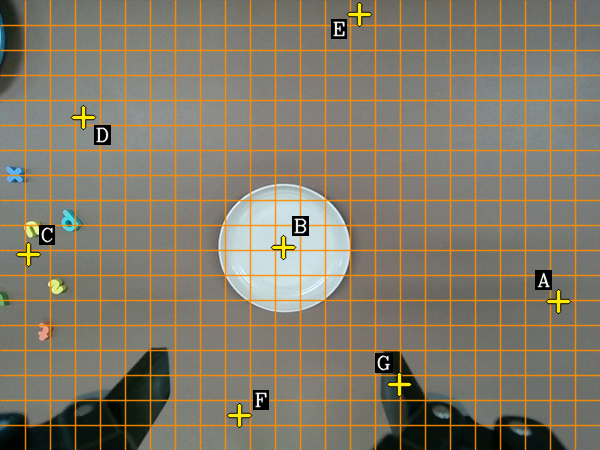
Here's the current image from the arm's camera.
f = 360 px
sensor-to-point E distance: 20.0 inches.
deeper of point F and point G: Point F.
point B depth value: 22.3 inches.
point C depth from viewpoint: 23.2 inches.
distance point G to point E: 20.7 inches.
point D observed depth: 21.6 inches.
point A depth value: 22.3 inches.
